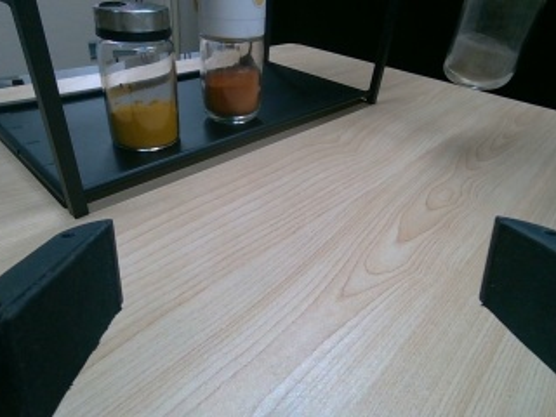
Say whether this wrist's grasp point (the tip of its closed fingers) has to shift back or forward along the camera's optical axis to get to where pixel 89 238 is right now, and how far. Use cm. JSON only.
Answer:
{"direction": "back", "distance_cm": 3.6}

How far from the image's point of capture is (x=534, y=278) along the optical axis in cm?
8.4

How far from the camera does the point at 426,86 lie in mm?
692

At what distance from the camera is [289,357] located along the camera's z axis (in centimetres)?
20.5

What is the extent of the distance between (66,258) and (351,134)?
0.43 metres

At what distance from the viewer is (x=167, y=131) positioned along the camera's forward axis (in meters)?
0.36

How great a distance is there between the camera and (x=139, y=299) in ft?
0.74

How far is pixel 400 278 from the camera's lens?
0.27 meters

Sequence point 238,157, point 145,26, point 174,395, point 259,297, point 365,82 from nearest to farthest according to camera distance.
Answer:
point 174,395
point 259,297
point 145,26
point 238,157
point 365,82

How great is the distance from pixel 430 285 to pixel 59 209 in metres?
0.28

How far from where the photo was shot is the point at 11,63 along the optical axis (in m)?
1.50

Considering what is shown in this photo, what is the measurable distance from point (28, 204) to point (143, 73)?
0.14 m

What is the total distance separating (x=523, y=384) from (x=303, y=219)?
0.18m

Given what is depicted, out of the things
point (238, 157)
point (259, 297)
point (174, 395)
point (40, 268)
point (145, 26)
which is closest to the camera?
point (40, 268)

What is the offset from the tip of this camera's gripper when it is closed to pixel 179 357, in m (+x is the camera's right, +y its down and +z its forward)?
(-0.056, 0.071, 0.083)

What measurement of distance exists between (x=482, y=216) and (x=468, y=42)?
0.17 metres

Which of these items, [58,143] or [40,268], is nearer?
[40,268]

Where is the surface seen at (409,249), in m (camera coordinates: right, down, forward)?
(0.100, 0.031, 0.295)

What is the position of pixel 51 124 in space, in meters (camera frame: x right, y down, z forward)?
(-0.146, -0.054, 0.235)

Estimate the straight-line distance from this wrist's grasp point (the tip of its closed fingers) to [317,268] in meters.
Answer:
0.16

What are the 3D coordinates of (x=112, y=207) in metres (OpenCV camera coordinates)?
(-0.135, -0.001, 0.299)

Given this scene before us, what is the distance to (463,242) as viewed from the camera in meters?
0.31

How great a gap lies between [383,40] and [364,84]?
0.13 m

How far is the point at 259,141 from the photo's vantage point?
43.1 cm

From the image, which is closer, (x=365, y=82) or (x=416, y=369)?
(x=416, y=369)

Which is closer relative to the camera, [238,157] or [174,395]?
[174,395]

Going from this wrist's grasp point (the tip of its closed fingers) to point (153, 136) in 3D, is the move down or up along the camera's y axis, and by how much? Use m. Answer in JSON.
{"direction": "up", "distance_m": 0.076}
